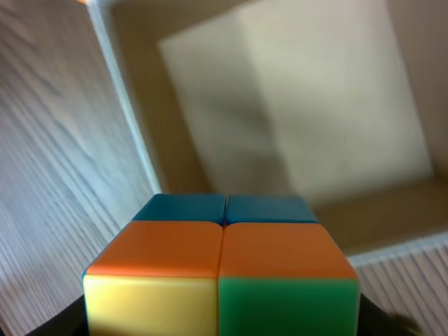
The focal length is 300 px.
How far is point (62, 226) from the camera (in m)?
0.309
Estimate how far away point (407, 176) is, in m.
0.247
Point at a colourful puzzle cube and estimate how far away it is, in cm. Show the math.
Pixel: (289, 284)
Endpoints: (219, 279), (357, 279)
Apparent span = 357 − 219 = 138 px
Real span ≈ 2.5 cm
Depth = focal length × real span ÷ apparent span = 300 × 2.5 ÷ 138 = 5.4 cm
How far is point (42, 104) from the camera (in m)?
0.293
